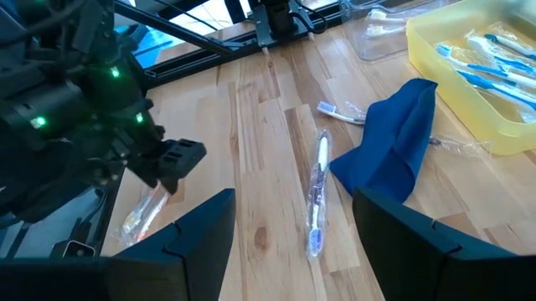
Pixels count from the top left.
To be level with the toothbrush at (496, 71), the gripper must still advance 298 mm.
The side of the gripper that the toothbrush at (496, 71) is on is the right.
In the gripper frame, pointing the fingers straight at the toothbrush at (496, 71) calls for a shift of 302 mm to the right and 28 mm up.
